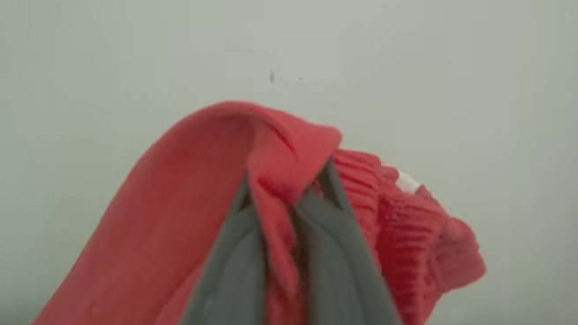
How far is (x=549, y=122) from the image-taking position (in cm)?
53.1

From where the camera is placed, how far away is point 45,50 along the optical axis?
0.36 metres

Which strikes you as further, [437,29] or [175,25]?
[437,29]

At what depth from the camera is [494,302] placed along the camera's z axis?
66.9cm

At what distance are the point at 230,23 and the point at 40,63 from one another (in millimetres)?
172

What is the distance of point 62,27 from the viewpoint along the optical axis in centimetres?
35.1

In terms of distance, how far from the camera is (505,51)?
46.9 cm

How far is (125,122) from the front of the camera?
1.318ft

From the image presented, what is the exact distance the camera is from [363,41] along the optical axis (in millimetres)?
423

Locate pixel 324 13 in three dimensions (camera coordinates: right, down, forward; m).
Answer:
(0.035, -0.144, 0.401)

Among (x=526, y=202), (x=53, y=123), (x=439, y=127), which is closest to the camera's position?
(x=53, y=123)

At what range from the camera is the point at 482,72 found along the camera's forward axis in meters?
0.47

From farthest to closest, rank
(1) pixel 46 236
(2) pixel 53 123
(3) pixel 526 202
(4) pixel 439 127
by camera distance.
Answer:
(3) pixel 526 202, (4) pixel 439 127, (1) pixel 46 236, (2) pixel 53 123

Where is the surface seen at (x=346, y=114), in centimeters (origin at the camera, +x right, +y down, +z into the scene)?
(6.2, -5.2, 45.6)

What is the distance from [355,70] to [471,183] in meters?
0.23

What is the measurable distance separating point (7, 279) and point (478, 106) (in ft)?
1.82

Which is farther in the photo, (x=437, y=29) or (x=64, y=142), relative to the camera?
(x=437, y=29)

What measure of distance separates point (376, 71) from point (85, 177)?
31.4 cm

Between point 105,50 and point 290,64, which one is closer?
point 105,50

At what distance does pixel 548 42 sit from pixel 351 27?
9.66 inches

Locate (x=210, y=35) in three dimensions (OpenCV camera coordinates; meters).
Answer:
(-0.072, -0.118, 0.385)

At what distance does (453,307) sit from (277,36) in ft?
1.64

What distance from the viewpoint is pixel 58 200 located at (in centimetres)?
42.0
